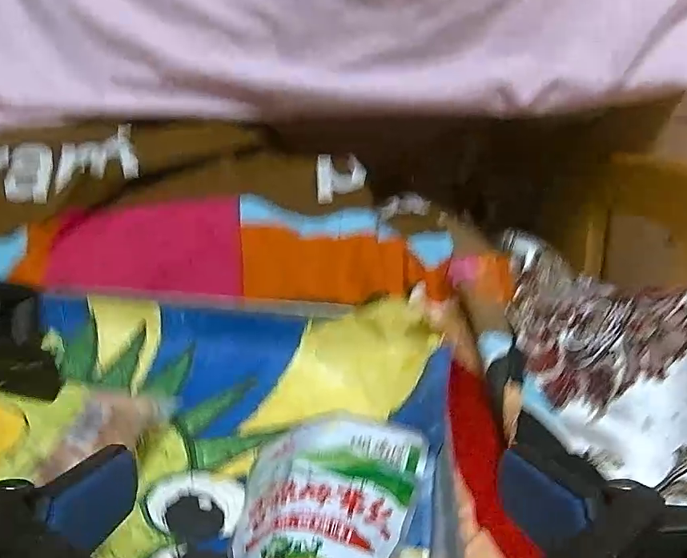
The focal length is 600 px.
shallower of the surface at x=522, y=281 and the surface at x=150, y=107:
the surface at x=522, y=281
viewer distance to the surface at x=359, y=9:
49.0 cm
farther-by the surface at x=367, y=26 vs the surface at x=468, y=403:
19.9 cm
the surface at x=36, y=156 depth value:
46.7 cm
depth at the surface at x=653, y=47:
43.5 cm
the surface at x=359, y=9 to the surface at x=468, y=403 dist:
36.2 cm
